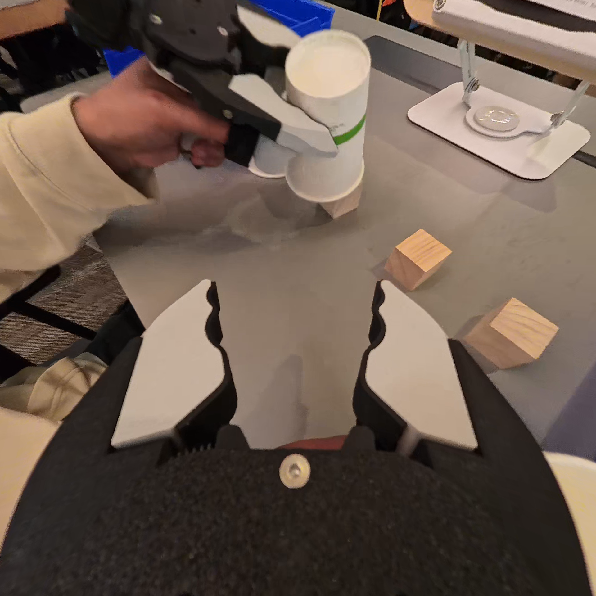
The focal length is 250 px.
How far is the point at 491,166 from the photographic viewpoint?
350mm

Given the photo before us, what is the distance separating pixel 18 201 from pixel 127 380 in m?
0.265

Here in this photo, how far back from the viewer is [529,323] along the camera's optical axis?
20.4 cm

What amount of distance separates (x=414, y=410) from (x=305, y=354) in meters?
0.177

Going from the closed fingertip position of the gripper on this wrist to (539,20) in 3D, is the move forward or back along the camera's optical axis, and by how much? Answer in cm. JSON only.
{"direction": "forward", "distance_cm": 10.0}

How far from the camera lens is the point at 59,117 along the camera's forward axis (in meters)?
0.198

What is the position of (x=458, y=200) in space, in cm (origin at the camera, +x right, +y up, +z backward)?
(20.7, 12.6, -32.3)

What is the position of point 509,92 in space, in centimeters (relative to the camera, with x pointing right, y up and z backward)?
(36.7, 35.5, -43.3)

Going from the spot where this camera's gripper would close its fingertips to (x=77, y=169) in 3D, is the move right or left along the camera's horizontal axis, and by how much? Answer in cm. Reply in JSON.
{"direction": "left", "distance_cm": 18.8}

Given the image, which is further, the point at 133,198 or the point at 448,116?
the point at 448,116

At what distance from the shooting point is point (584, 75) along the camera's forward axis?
240 millimetres

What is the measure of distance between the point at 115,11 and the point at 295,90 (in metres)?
0.111

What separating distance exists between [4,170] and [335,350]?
1.041 feet

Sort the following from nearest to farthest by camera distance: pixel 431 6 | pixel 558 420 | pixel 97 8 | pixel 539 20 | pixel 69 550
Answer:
pixel 69 550 < pixel 97 8 < pixel 558 420 < pixel 539 20 < pixel 431 6

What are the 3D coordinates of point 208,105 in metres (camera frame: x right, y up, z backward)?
(-0.059, 0.128, -0.165)

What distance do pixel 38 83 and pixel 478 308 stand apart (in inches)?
40.55

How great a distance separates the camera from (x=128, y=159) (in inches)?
8.99

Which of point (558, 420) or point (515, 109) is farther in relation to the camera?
point (515, 109)

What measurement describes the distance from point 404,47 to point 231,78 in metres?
0.590

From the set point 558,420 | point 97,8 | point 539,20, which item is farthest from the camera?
point 539,20

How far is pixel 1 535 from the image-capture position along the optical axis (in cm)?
18.6

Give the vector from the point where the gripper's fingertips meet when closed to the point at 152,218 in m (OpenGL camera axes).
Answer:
(-0.190, 0.094, -0.183)

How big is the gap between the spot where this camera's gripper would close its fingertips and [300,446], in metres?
0.142

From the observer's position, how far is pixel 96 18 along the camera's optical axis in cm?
14.6

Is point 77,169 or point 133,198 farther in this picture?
point 133,198

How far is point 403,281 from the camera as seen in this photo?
0.265m

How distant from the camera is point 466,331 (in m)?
0.243
